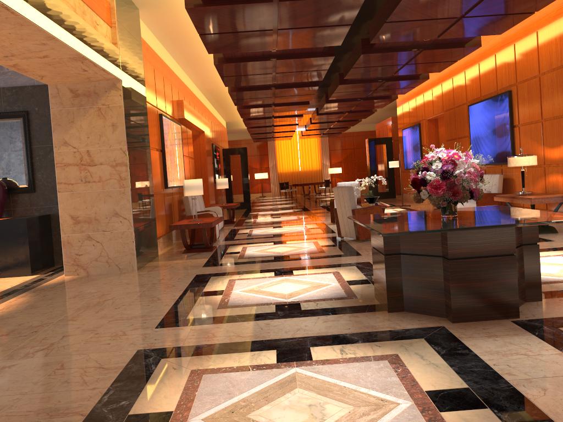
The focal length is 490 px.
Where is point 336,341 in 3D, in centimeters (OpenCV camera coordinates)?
(39, 108, 350)

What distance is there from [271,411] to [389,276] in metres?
1.89

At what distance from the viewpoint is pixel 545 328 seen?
346cm

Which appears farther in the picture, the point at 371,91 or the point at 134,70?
the point at 371,91

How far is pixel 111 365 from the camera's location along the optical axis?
3.34 m

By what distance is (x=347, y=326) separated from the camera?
3815 millimetres

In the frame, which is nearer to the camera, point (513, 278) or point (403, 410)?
point (403, 410)

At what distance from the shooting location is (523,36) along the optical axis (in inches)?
357

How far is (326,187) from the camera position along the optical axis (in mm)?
25702

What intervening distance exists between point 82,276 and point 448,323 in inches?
205

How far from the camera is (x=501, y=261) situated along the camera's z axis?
12.1 feet

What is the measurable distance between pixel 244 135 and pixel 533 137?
77.1ft

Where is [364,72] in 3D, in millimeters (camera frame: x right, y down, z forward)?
(1755, -2520, 10334)

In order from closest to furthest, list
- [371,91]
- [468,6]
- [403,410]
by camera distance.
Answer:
[403,410] < [468,6] < [371,91]

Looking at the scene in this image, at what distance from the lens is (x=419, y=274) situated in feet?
13.1

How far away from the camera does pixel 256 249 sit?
8337 millimetres

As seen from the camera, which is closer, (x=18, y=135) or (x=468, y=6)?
(x=468, y=6)

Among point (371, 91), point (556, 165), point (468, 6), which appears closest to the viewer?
point (468, 6)

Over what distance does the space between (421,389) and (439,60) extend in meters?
8.23

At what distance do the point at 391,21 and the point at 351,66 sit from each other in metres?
3.01

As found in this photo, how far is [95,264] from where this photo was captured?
22.9 ft

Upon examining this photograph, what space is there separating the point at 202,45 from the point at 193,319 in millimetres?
7710

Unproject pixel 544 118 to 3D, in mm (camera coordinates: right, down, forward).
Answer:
(4619, -1275, 8554)
